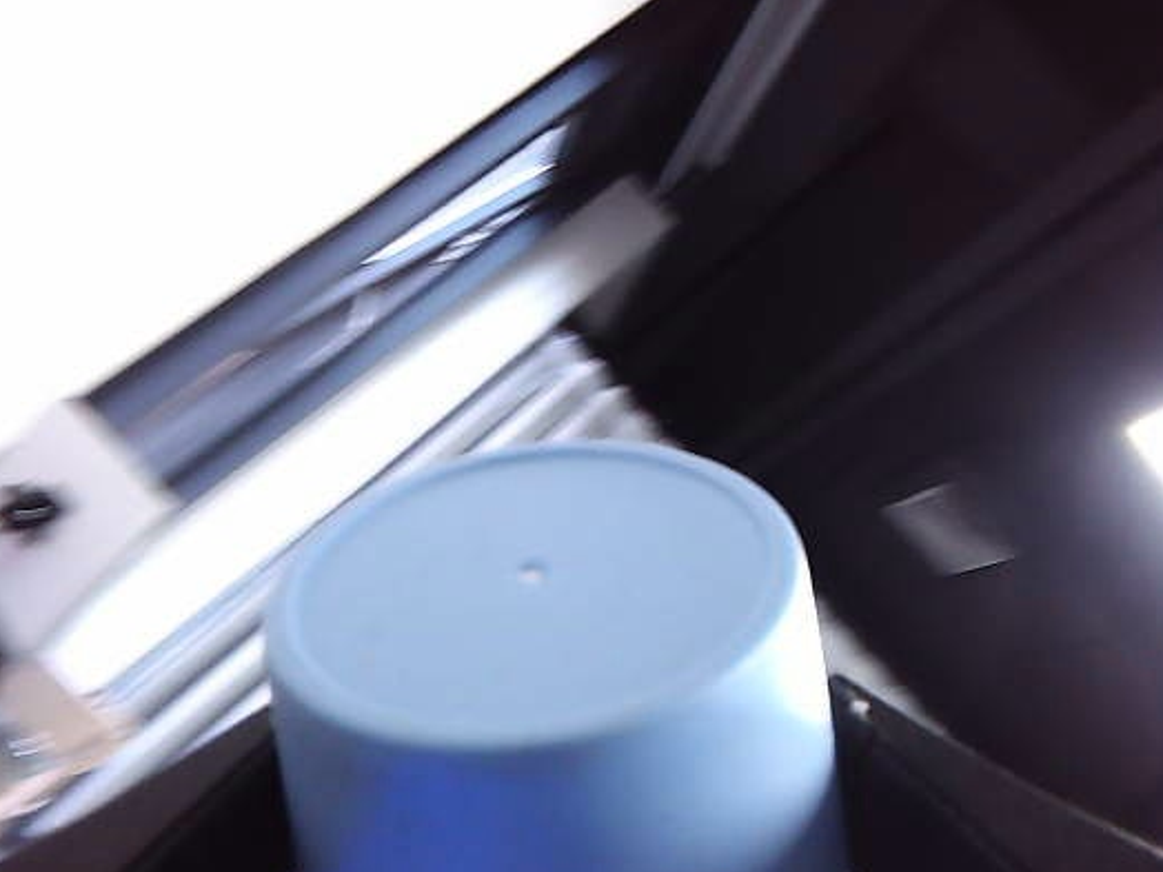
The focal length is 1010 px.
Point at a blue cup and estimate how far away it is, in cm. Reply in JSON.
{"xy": [555, 735], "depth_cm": 8.6}
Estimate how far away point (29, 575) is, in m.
1.018
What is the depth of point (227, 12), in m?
1.039
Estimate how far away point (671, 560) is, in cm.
10.2
